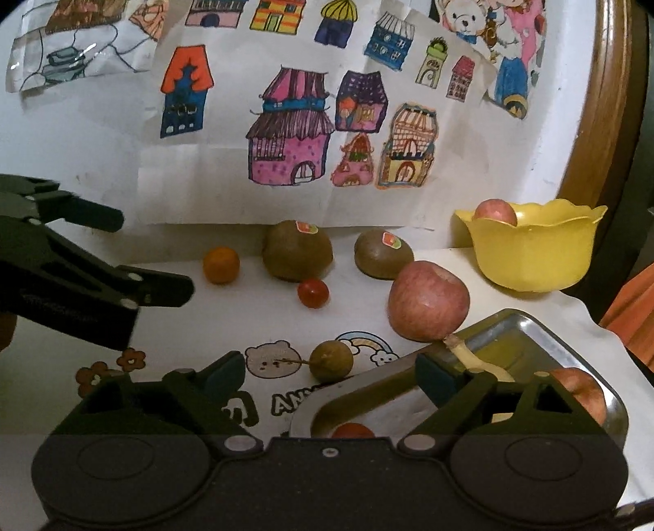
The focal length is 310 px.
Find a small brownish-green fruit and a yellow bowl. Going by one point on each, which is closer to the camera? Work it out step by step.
Small brownish-green fruit: at (332, 362), depth ≈ 18.8 cm
Yellow bowl: at (530, 253), depth ≈ 28.4 cm
Compare the depths: 18.8 < 28.4
Answer: small brownish-green fruit
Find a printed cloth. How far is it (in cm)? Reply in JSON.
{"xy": [254, 323], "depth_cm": 22.7}
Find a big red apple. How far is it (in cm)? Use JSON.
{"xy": [428, 306], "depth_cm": 22.1}
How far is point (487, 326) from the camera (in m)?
0.268
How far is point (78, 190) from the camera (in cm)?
18.9
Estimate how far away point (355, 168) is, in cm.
29.0
